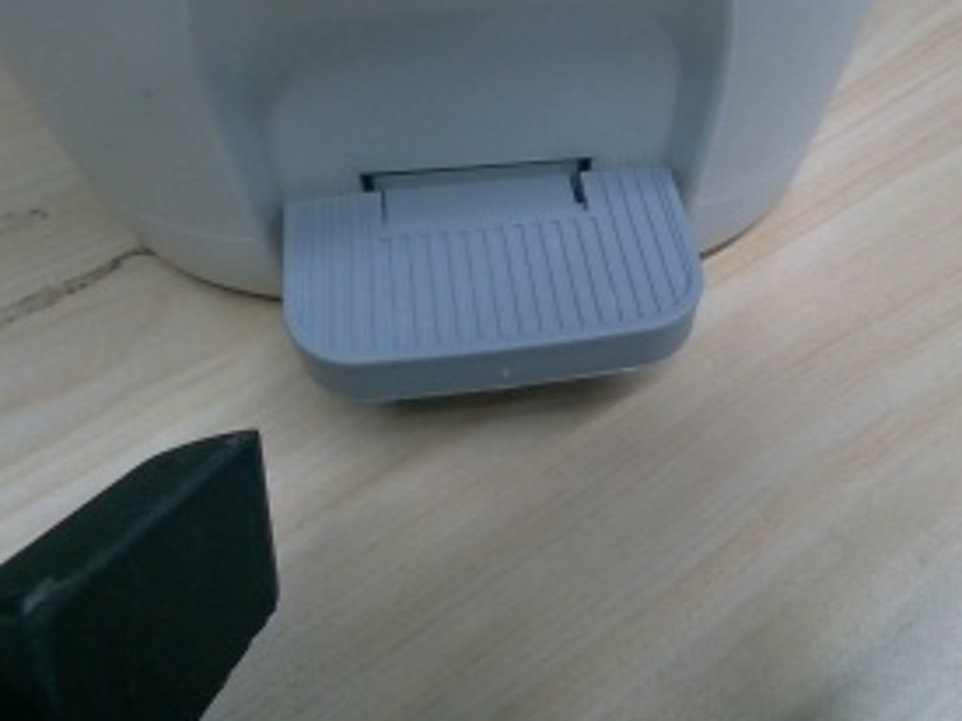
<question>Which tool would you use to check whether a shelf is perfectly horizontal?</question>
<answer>A spirit level</answer>
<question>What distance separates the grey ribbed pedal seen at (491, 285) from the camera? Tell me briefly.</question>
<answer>Somewhere near 124 millimeters.</answer>
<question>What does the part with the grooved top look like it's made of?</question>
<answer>Plastic</answer>
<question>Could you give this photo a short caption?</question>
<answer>Grey pedal at the base of a pale container</answer>
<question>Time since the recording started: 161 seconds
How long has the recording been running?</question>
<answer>161 seconds</answer>
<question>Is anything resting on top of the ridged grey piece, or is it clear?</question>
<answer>It's clear</answer>
